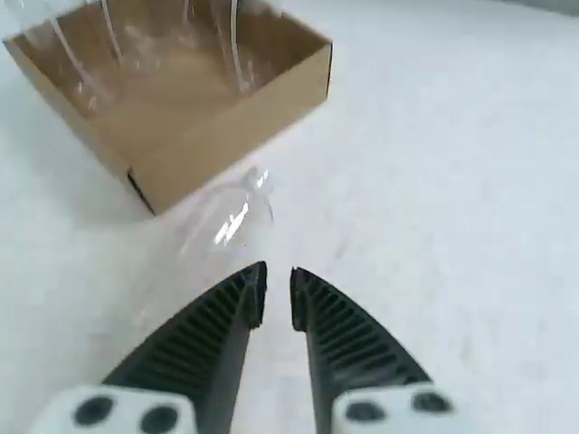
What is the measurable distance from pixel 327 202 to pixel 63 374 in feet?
0.556

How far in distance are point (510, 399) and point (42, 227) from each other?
0.276 meters

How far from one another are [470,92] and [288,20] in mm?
143

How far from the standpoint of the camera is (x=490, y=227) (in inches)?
9.66

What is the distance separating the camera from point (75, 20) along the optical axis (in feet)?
0.911

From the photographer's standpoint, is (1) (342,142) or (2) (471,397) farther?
(1) (342,142)

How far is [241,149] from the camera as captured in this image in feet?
0.870

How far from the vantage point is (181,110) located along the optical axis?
294 millimetres

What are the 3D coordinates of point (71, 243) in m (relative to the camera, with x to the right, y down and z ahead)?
(-0.133, 0.015, 0.241)

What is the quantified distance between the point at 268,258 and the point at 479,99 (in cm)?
19.6

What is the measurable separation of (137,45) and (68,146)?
9.7cm

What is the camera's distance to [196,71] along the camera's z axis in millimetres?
315

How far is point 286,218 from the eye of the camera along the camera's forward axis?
24.9cm

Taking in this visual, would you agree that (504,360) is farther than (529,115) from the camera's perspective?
No

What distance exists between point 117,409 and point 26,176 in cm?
24.8

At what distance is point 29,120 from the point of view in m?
0.289

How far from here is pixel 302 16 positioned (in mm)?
356

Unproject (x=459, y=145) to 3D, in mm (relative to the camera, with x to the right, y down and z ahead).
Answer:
(109, -49, 276)

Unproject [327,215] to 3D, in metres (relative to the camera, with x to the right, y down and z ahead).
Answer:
(0.018, -0.001, 0.249)

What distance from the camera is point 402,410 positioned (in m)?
0.072
